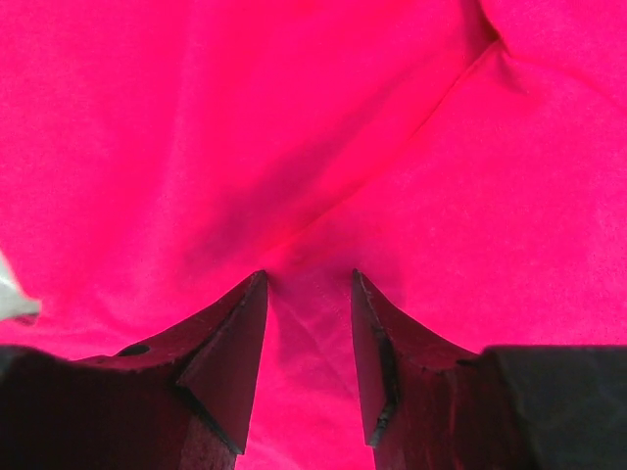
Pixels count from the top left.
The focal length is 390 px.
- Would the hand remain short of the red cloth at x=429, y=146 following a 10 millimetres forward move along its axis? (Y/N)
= Y
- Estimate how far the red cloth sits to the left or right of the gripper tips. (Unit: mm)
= 41 right
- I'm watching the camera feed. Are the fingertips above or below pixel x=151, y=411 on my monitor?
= above
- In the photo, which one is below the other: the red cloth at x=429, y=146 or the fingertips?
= the fingertips
